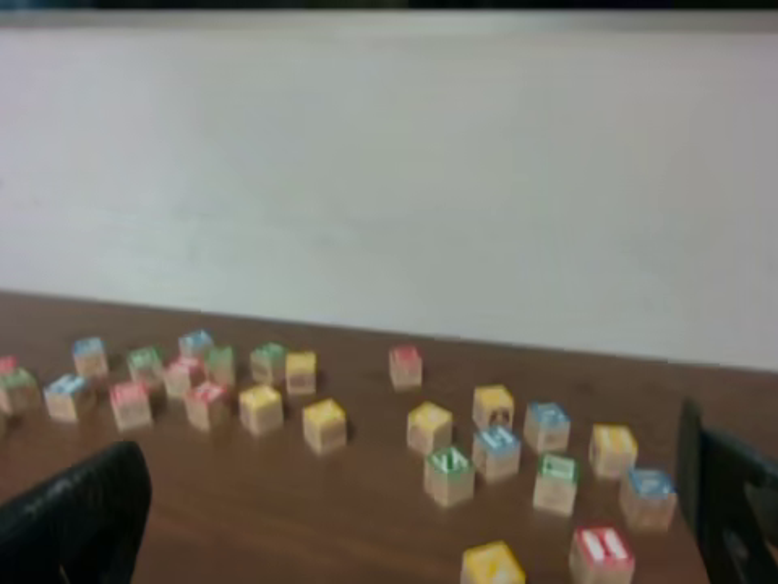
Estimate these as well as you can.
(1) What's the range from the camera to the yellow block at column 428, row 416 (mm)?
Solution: 472
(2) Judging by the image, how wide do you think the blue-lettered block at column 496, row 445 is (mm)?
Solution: 39
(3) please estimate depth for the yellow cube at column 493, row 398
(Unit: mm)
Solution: 503
